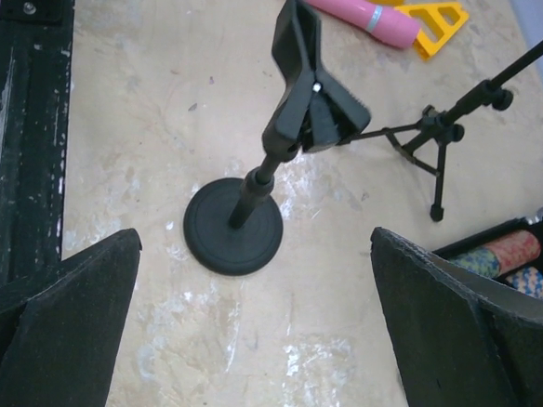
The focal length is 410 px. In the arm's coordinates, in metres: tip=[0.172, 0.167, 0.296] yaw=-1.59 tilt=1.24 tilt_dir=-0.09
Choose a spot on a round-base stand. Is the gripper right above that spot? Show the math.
Round-base stand: at (234, 251)
Where the gripper would land: (192, 330)
Offset right in the image ≈ 0.037 m
Offset up in the image ≈ 0.081 m
Image right, in the arm's axes = (cos(yaw), sin(yaw)) = (cos(-1.59), sin(-1.59)) = (-0.019, -1.000)
Image up, in the arm's axes = (-sin(yaw), cos(yaw)) = (1.000, -0.019)
Move = offset right × image right + offset up × image up = 0.037 × (-0.019, -1.000) + 0.081 × (1.000, -0.019) = (0.080, -0.039) m
Target = tip + move = (0.172, 0.167) + (0.080, -0.039) = (0.252, 0.128) m
Distance to move = √(0.080² + (-0.039)²) = 0.089 m
Lined up (within 0.02 m)? 0.089 ≥ 0.02, so no
